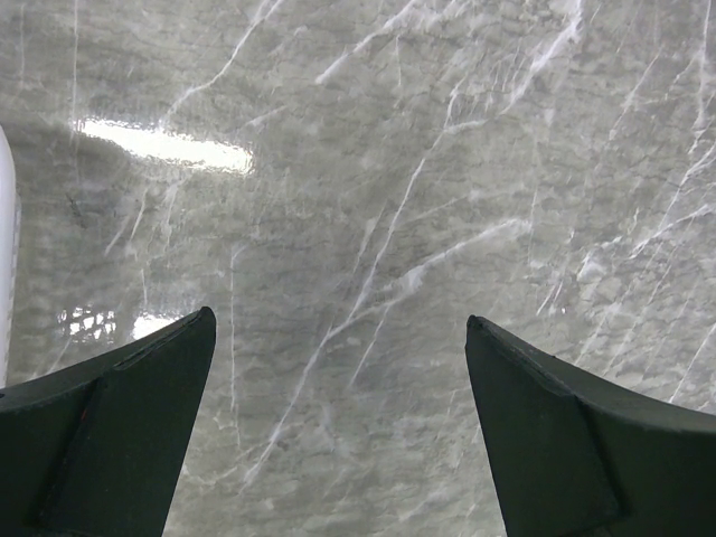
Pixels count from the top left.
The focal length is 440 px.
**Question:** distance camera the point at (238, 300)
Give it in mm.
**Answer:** 255

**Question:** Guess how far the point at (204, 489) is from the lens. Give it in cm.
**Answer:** 26.7

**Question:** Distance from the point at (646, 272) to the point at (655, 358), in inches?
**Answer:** 2.9

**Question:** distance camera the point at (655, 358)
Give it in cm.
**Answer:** 34.6

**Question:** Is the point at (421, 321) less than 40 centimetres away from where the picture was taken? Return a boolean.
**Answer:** True

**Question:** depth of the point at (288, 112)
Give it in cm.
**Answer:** 24.7

